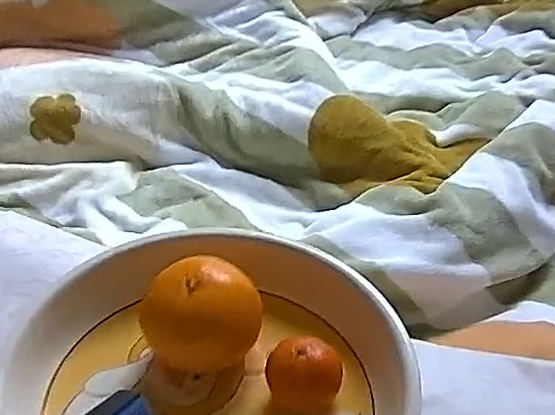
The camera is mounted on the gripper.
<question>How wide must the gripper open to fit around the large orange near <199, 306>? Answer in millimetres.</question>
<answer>54 millimetres</answer>
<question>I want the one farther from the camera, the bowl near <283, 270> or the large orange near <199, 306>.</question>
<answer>the bowl</answer>
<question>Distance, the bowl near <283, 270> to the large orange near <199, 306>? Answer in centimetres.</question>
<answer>6.7 centimetres</answer>
